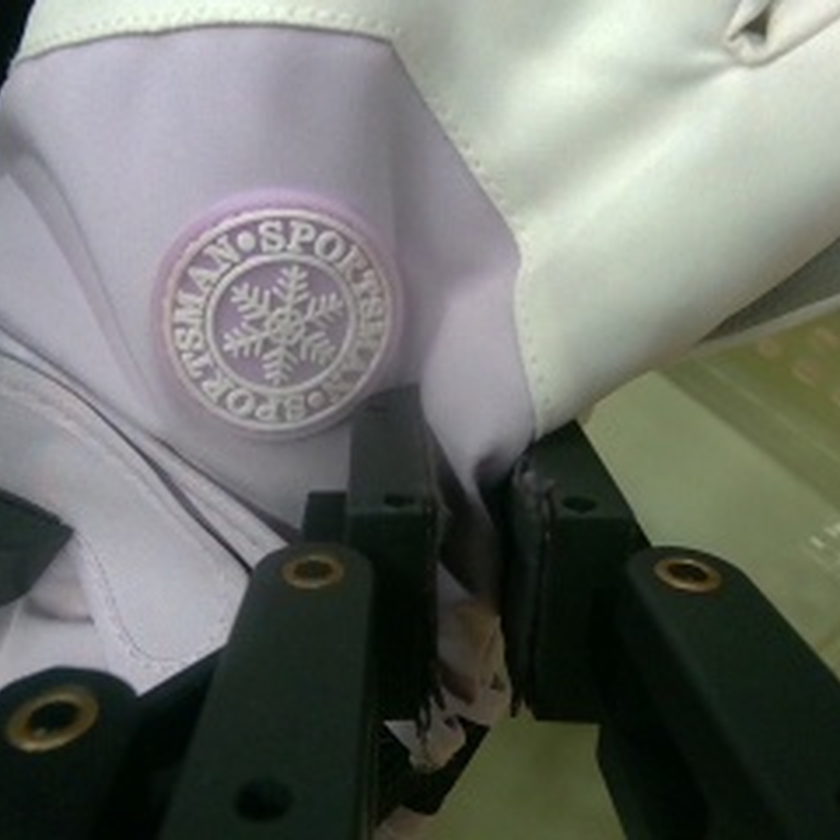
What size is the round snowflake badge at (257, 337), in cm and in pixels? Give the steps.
Real span ≈ 2.7 cm
Edges: (199, 400), (356, 231)
Span in pixels = √((356 − 199)² + (400 − 231)²) = 231 px
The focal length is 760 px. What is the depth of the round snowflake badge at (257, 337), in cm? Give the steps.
Depth = focal length × real span ÷ span in pixels = 760 × 2.7 ÷ 231 = 8.9 cm
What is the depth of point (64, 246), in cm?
9.3
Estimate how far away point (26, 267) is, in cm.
9.5
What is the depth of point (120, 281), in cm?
8.9
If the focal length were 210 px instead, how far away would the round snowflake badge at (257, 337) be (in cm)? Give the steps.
Depth = focal length × real span ÷ span in pixels = 210 × 2.7 ÷ 231 = 2.5 cm
